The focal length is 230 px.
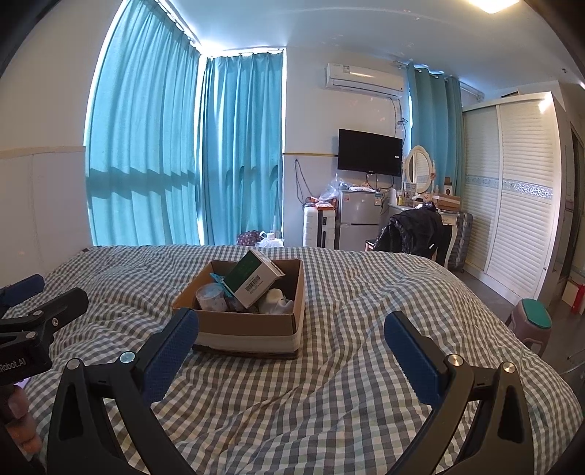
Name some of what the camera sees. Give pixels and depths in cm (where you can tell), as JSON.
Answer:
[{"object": "grey checked cover", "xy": [347, 384], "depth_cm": 25.7}, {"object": "brown cardboard box", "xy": [252, 327], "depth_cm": 33.1}, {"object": "black jacket", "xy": [417, 232], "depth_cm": 123.4}, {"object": "clear plastic cup", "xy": [209, 297]}, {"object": "wardrobe", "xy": [512, 205]}, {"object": "green-topped stool", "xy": [534, 325]}]

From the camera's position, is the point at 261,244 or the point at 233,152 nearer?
the point at 261,244

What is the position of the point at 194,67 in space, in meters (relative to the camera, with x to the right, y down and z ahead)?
(-1.018, -1.855, 1.626)

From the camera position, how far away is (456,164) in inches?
82.24

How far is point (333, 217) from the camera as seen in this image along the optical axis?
1.96 m

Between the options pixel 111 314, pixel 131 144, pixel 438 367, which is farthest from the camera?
pixel 131 144

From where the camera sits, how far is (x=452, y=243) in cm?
200.3

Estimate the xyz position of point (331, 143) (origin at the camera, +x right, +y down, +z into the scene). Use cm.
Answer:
(40.8, -105.1, 214.4)

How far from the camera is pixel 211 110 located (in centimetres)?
206.2

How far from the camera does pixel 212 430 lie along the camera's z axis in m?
0.22

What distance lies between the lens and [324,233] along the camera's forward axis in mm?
1998

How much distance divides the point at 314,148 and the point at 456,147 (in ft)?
5.82

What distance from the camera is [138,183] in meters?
1.19

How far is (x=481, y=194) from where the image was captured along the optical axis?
188.8cm

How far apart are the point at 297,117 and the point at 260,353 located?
2.30 metres

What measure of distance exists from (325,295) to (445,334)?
0.30 meters

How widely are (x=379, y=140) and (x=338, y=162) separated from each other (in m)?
0.53

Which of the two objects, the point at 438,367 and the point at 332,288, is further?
the point at 332,288
